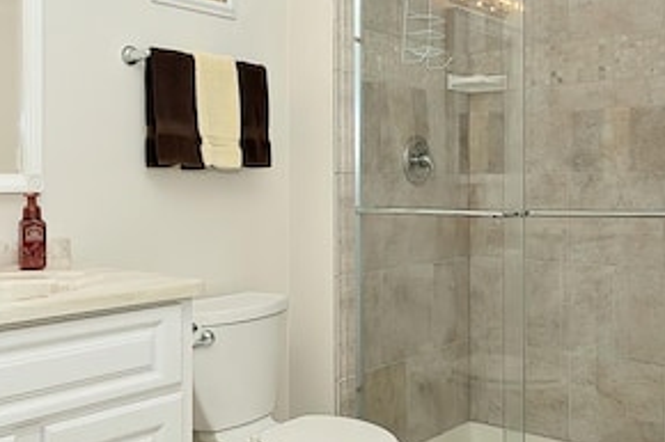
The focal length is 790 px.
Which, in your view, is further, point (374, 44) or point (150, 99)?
point (374, 44)

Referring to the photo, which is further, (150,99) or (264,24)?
(264,24)

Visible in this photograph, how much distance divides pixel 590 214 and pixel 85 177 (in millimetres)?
1476

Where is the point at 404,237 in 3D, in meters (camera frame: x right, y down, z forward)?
(0.25, 0.05, 2.78)

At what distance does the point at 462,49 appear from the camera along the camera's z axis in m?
2.68

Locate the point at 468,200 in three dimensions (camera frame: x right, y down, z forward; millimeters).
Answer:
(458, -71, 2699)

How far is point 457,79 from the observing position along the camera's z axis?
268 cm

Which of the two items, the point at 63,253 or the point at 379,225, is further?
the point at 379,225

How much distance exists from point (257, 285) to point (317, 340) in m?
0.28

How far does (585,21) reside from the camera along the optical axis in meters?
2.60

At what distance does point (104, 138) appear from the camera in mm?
2162

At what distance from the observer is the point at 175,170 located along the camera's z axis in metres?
2.37

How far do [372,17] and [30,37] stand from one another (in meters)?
1.17

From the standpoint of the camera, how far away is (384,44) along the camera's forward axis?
2.72 m

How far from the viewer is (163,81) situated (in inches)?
87.3

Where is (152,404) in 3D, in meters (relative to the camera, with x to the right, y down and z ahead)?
(-0.38, 0.38, 1.65)

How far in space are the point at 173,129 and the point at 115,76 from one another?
213 millimetres

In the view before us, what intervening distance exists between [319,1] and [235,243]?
86 cm

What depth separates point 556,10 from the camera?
255 cm

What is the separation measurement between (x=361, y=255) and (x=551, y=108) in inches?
32.7

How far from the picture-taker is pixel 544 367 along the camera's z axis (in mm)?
2863
